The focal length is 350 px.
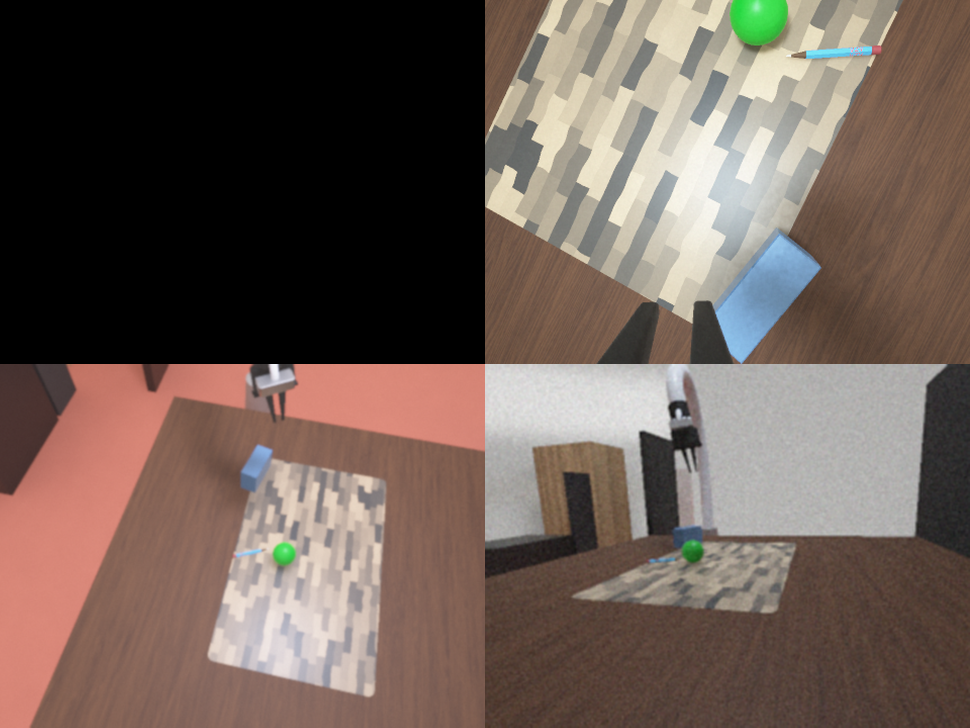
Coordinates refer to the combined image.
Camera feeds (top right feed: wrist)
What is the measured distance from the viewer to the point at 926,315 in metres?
0.34

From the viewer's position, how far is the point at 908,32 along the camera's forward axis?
0.35 meters

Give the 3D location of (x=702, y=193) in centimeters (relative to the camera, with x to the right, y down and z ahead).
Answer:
(-2.7, 1.2, 36.8)

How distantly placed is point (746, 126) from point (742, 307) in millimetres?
179

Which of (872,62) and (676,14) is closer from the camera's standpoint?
(872,62)

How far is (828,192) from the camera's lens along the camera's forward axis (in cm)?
35.6

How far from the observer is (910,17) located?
35.6 cm

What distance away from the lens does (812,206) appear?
0.36 meters

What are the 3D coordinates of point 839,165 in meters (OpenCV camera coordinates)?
(0.112, -0.017, 0.356)

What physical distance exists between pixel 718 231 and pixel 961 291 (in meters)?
0.24

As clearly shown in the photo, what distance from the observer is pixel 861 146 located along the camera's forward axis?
355mm

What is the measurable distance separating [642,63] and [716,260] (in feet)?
0.75

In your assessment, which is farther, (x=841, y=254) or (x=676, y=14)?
(x=676, y=14)

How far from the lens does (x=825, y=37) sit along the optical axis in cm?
36.3

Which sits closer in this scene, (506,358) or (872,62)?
(872,62)

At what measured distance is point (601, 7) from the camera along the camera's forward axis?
0.39 m

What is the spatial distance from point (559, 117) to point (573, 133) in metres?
0.03
